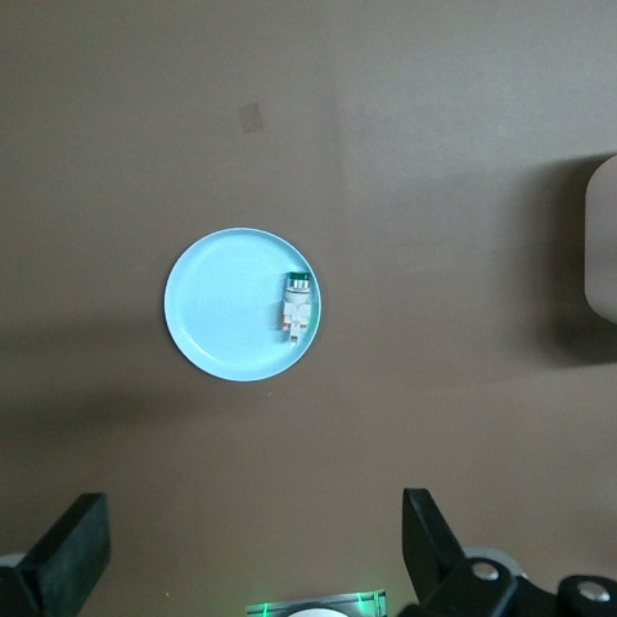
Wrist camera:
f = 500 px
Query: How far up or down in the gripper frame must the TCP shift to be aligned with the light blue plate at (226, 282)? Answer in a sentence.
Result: For the arm to point straight at the light blue plate at (226, 282), its up/down shift in the gripper's frame is 6.2 cm up.
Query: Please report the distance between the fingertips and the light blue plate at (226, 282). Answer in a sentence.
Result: From the fingertips, the distance to the light blue plate at (226, 282) comes to 44.3 cm.
